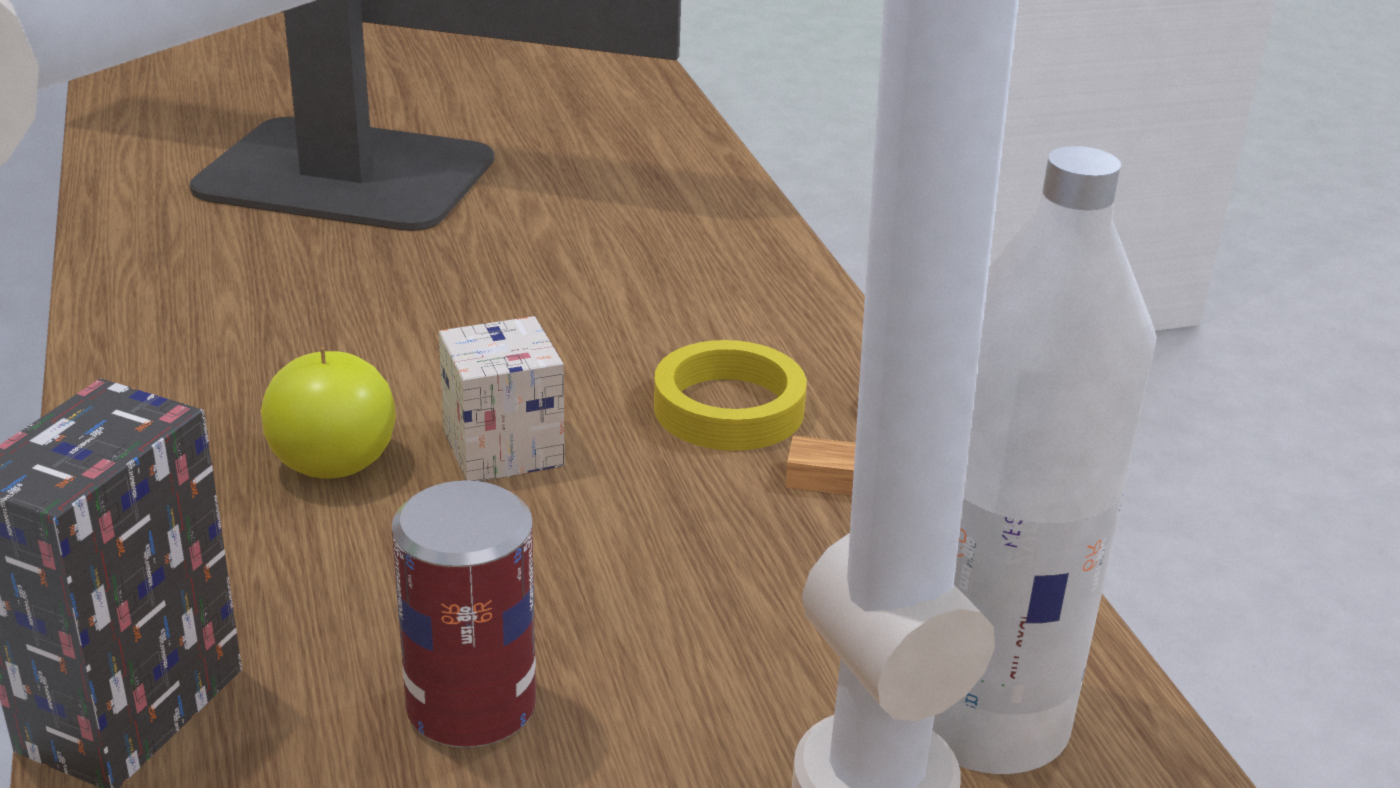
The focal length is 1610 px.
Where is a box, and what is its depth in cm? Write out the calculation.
Position in the image: (502, 398)
Endpoints: (492, 323), (515, 474)
Size in the image = √((515 - 492)² + (474 - 323)²) = 153 px
True size ≈ 9.5 cm
Depth = focal length · true size / size in the image = 1610 · 9.5 / 153 = 100.0 cm
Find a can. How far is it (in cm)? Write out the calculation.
Position in the image: (466, 612)
Endpoints: (461, 481), (466, 747)
Size in the image = √((466 - 461)² + (747 - 481)²) = 266 px
True size ≈ 13.3 cm
Depth = focal length · true size / size in the image = 1610 · 13.3 / 266 = 80.5 cm
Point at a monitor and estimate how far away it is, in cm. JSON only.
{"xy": [396, 160], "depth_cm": 137.7}
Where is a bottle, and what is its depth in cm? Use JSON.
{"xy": [1047, 462], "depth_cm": 70.1}
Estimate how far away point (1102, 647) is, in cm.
88.5
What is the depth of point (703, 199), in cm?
135.7
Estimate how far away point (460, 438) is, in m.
0.989
